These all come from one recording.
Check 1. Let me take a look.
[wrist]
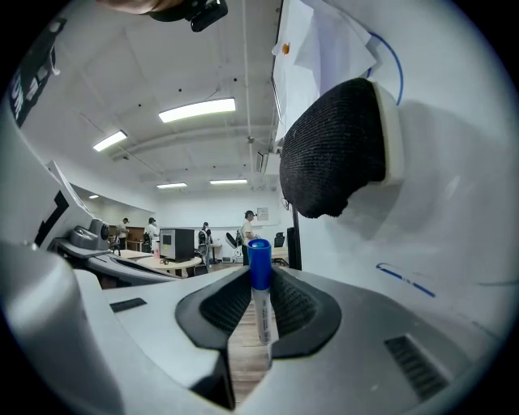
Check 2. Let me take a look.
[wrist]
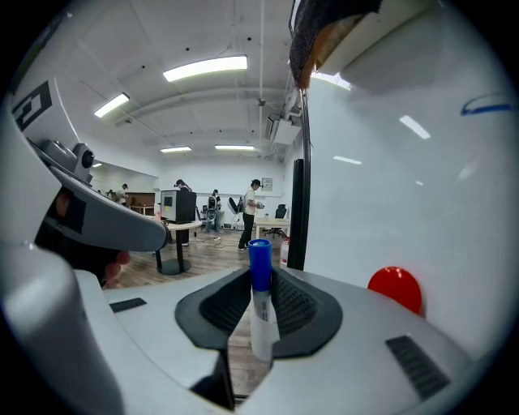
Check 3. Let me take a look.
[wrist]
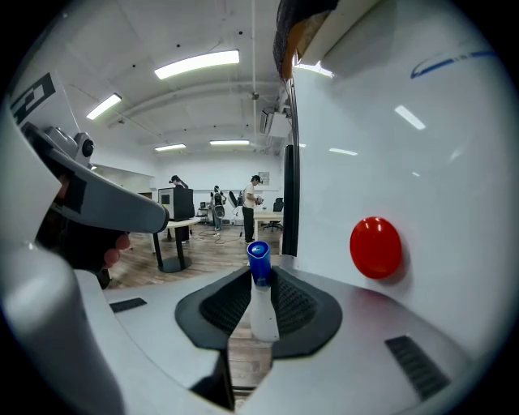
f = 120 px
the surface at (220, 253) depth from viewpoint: 2283 mm
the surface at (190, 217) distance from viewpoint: 1853 mm
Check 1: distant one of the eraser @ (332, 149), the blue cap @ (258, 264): the blue cap
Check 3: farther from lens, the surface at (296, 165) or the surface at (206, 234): the surface at (206, 234)
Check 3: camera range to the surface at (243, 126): 3237 mm
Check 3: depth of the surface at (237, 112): 2692 mm
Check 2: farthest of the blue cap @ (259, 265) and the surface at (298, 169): the surface at (298, 169)
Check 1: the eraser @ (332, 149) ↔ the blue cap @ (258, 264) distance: 93 mm
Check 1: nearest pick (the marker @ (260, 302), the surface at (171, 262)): the marker @ (260, 302)
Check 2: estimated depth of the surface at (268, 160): 4507 mm
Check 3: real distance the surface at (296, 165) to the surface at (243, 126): 3898 mm
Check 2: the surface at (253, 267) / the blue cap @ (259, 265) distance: 6 mm
